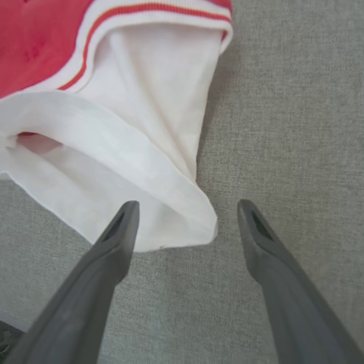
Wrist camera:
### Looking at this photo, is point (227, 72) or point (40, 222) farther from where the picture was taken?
point (40, 222)

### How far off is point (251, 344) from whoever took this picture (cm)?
11.3

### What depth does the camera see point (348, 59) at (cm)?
11.3

